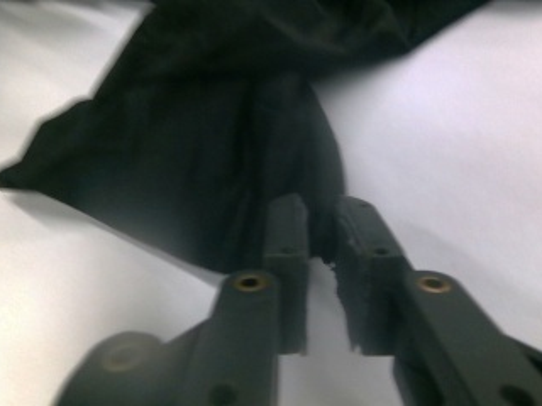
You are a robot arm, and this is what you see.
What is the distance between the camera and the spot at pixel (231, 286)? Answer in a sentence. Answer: I'd say 3 inches.
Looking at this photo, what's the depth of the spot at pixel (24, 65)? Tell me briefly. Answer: 8 inches, roughly.
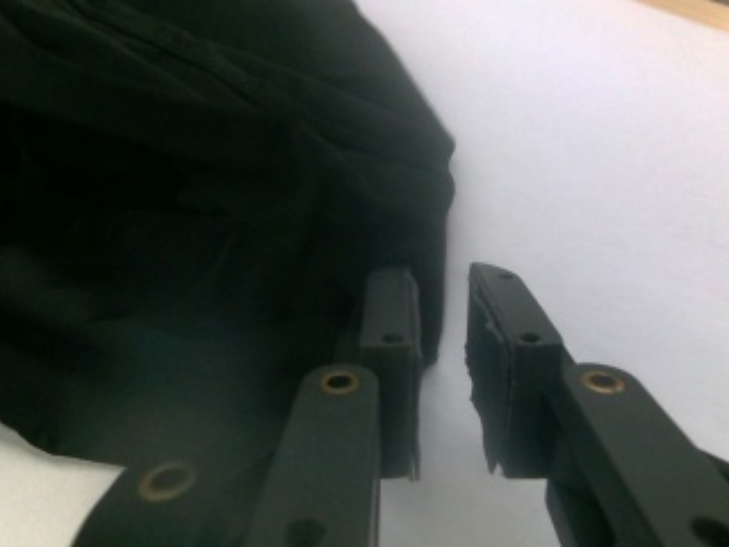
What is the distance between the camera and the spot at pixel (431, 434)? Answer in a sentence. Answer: I'd say 5 inches.
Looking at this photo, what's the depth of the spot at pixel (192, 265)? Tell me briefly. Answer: 6 inches, roughly.
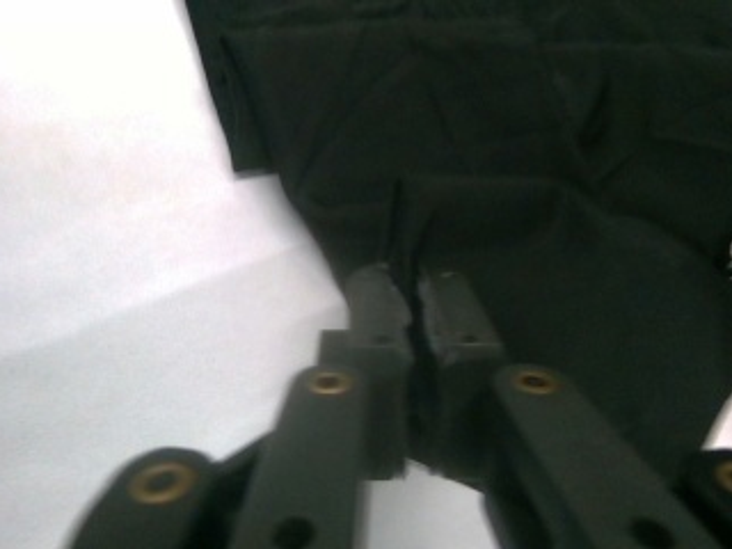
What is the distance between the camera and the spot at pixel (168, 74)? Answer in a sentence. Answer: I'd say 6 inches.
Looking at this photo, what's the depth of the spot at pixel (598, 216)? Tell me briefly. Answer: 7 inches, roughly.
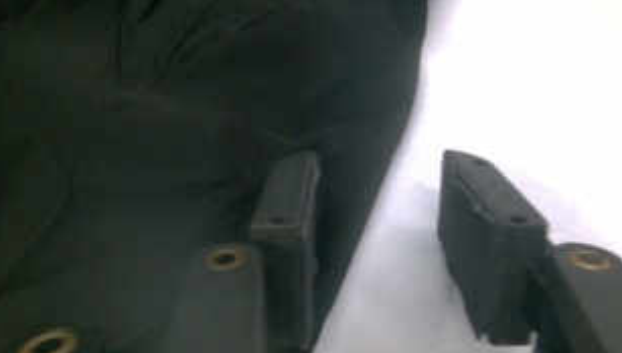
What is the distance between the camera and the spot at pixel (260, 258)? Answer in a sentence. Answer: I'd say 3 inches.
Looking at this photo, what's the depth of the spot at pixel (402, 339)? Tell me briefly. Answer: 4 inches, roughly.
